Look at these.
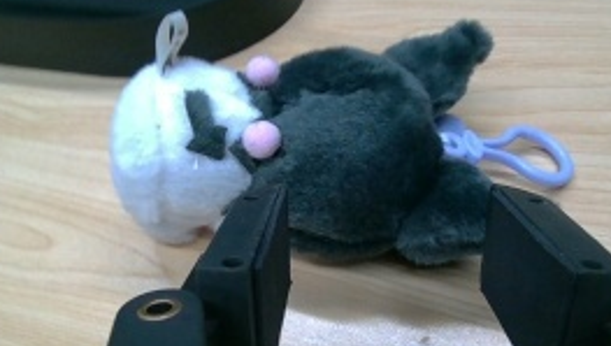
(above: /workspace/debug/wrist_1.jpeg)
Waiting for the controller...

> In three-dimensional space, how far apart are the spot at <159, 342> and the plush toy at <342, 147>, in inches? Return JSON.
{"value_in": 3.4}
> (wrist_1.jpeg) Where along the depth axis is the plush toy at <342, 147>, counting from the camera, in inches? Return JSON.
{"value_in": 5.5}
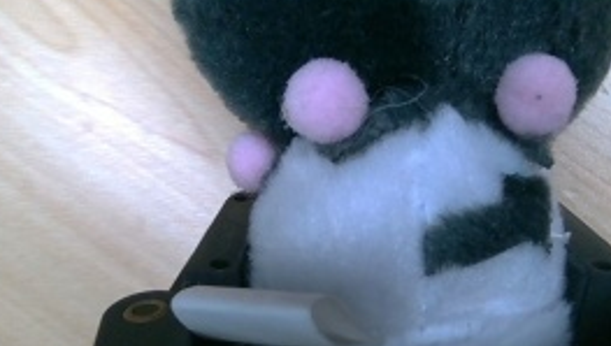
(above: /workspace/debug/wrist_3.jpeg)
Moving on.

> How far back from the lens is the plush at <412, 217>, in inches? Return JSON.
{"value_in": 2.1}
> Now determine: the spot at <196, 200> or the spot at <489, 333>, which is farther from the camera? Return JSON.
{"value": "spot at <196, 200>"}
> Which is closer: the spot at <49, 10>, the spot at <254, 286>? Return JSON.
{"value": "spot at <254, 286>"}
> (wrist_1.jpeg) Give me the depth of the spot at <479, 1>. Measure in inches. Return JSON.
{"value_in": 10.3}
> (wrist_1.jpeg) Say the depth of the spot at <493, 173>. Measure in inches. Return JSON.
{"value_in": 6.9}
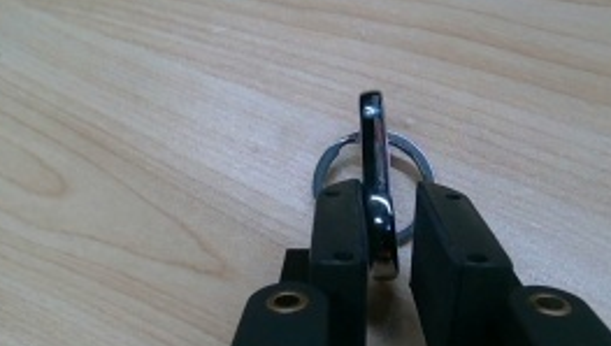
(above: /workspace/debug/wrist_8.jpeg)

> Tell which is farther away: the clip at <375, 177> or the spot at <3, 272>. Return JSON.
{"value": "spot at <3, 272>"}
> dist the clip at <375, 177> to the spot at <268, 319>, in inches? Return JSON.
{"value_in": 1.5}
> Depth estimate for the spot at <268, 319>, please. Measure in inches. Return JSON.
{"value_in": 2.6}
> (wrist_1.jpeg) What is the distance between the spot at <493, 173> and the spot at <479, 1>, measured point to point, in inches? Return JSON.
{"value_in": 4.9}
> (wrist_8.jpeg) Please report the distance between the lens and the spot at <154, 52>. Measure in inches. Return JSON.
{"value_in": 6.0}
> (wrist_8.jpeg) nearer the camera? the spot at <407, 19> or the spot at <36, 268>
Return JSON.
{"value": "spot at <36, 268>"}
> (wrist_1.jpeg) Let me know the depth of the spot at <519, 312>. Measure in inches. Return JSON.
{"value_in": 3.3}
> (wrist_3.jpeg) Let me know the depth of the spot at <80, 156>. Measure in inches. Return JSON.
{"value_in": 5.8}
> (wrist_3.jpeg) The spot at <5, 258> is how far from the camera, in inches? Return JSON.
{"value_in": 6.0}
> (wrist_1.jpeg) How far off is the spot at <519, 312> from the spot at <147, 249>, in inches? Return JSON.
{"value_in": 5.1}
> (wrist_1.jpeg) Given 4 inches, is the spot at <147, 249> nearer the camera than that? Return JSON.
{"value": false}
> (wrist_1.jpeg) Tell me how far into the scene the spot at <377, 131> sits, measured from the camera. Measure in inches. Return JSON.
{"value_in": 5.5}
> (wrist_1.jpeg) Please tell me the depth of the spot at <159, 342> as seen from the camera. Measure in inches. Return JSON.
{"value_in": 2.4}
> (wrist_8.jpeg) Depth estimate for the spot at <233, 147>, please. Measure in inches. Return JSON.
{"value_in": 5.4}
